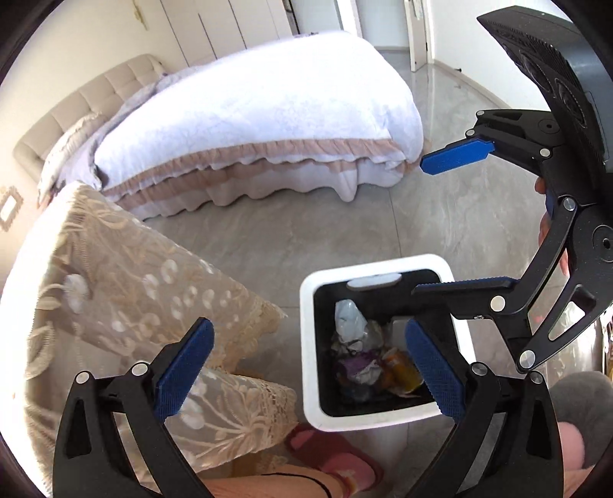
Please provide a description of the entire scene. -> The photograph shows a bedroom with a grey tiled floor and a bed covered in pale bedding with a ruffled skirt. In the foreground, black gripper parts with blue pads surround a white-rimmed bin containing discarded items. Beige floral lace fabric hangs on the left, and a person's foot is partly visible near the bottom.
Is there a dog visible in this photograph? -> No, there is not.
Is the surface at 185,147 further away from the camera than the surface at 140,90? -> No
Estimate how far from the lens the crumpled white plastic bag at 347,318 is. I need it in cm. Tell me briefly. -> Roughly 37.5 centimetres from the viewpoint.
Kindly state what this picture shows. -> The picture shows a bedroom seen past black grippers with blue pads, with a bin of discarded items on the floor and a pale bed in the background.
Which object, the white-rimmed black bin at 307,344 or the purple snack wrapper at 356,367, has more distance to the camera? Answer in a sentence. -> The more distant is the purple snack wrapper.
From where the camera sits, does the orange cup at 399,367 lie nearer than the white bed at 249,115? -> Yes
